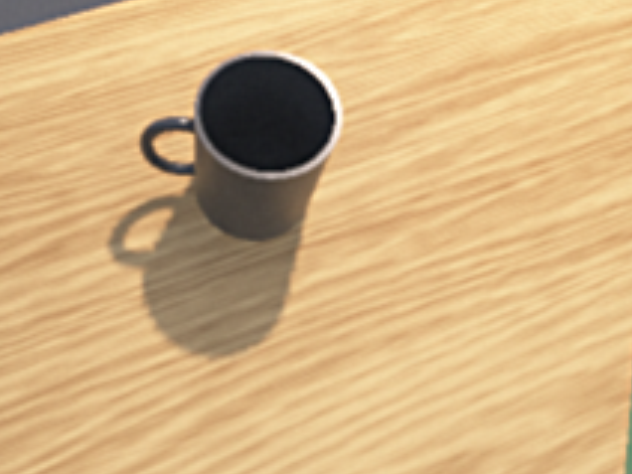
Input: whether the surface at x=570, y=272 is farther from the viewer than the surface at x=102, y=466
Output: Yes.
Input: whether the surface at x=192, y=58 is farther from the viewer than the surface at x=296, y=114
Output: Yes.
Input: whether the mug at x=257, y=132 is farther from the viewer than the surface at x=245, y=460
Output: Yes.
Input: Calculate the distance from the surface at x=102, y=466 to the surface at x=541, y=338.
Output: 0.298 meters.
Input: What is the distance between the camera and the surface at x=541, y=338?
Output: 0.453 meters.
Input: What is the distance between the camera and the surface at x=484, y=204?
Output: 0.480 meters.
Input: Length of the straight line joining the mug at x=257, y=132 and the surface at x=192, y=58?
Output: 0.093 meters.
